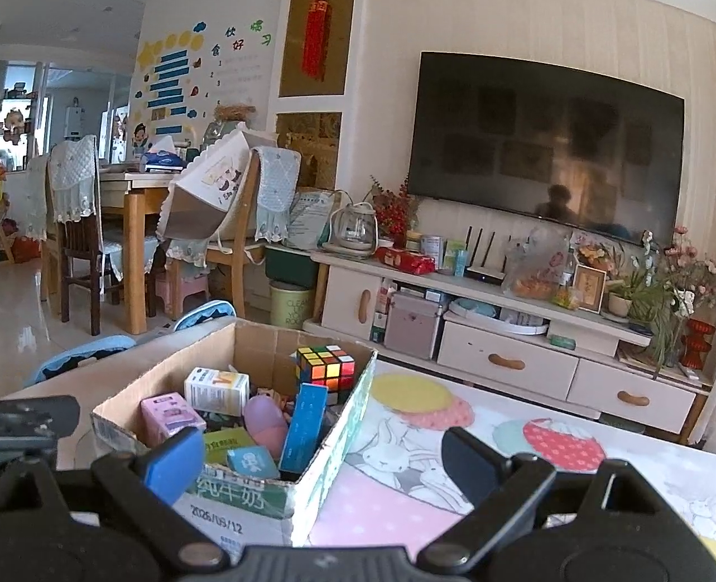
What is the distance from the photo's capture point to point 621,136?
131.4 centimetres

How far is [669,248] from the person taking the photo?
1.279m

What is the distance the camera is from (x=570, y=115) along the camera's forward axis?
4.571ft

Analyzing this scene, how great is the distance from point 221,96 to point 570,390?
7.465ft

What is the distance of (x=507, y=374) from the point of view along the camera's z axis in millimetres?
1423

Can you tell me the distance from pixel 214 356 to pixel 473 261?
1405 millimetres

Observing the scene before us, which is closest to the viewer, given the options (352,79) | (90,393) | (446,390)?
(90,393)

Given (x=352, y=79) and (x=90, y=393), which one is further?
(x=352, y=79)

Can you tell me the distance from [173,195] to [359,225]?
78.3cm

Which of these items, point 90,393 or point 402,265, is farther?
point 402,265

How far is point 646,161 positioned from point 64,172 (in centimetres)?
233.5

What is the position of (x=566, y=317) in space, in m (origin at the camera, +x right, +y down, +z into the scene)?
(0.736, 0.077, 1.318)

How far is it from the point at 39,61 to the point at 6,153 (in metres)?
0.889

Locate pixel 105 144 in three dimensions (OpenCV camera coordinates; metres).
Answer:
(-2.084, -1.307, 2.852)

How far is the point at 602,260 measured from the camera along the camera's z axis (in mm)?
1428

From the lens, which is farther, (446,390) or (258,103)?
(258,103)

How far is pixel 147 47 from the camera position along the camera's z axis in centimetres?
230.9

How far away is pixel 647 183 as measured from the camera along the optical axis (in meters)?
1.300

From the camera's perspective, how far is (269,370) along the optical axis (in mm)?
542

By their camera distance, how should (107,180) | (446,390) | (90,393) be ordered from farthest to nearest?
1. (107,180)
2. (446,390)
3. (90,393)

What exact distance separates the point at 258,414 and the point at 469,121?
60.75 inches

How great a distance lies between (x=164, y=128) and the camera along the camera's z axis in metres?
2.330

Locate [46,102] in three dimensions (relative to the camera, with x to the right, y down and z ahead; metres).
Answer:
(-2.649, -1.767, 2.561)
